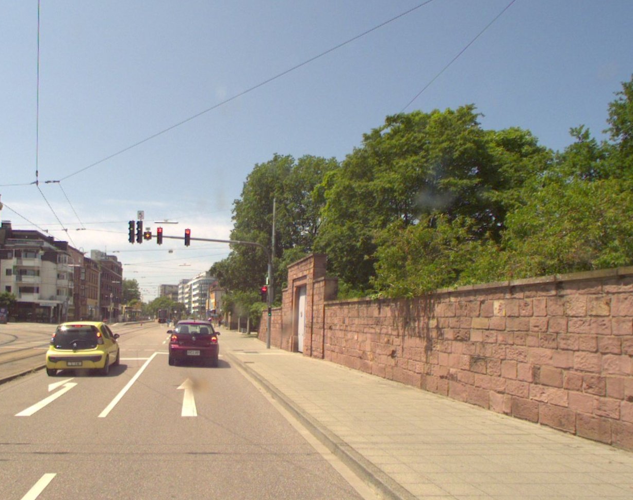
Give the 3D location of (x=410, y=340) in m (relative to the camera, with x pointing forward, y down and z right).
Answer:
(11.26, 1.93, 1.84)

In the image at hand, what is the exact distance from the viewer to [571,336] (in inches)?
277

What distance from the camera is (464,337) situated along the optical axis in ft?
30.4

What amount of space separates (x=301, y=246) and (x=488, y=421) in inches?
1001

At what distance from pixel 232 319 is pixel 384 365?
2275 inches

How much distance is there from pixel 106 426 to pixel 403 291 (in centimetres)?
664

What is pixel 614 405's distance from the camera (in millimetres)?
6327

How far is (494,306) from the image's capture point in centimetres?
857

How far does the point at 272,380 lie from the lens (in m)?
11.2

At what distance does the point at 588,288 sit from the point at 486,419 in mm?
2091

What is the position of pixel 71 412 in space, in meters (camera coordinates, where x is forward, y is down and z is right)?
(7.21, 2.56, -3.93)

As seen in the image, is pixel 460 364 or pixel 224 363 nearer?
pixel 460 364

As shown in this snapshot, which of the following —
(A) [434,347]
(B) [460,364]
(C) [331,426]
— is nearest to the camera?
(C) [331,426]

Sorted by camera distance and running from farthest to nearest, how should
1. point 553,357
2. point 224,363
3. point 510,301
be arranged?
1. point 224,363
2. point 510,301
3. point 553,357

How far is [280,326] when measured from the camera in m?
25.7

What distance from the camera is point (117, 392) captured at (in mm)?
9399

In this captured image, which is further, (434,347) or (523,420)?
(434,347)

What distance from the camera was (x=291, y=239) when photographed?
40.3 m

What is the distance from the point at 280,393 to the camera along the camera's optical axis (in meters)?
9.37

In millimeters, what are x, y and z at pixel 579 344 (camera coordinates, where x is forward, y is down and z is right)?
(6921, 1176, 2995)

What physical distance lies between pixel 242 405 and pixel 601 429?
15.8 feet

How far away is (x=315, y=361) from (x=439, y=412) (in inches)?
347

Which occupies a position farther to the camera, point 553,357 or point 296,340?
point 296,340
